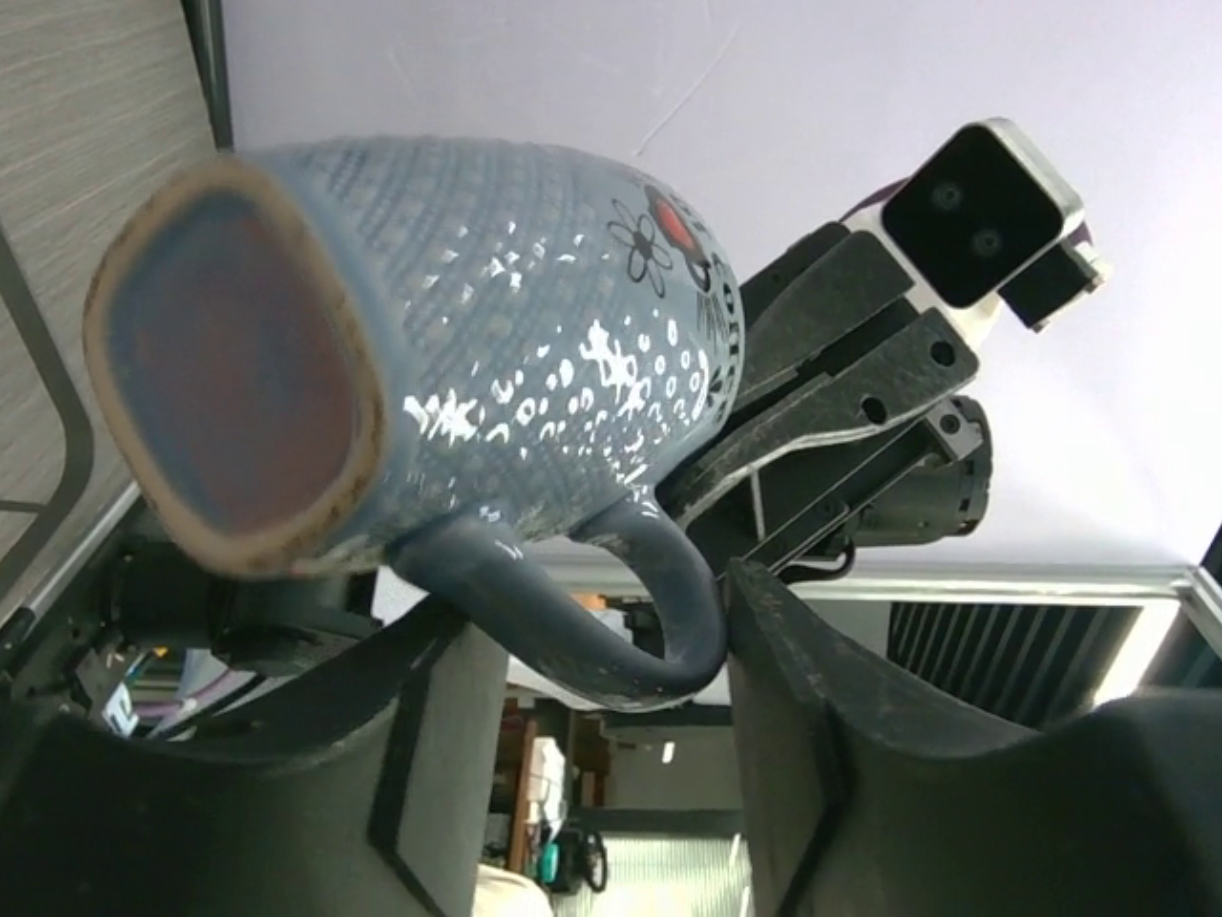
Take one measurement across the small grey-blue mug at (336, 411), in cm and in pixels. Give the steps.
Real span ≈ 8.5 cm
Edges: (96, 397), (714, 433)
Apparent span = sqrt((714 - 96)^2 + (433 - 397)^2) = 619 px
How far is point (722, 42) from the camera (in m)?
0.59
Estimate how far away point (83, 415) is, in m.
0.45
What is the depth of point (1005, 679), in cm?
253.1
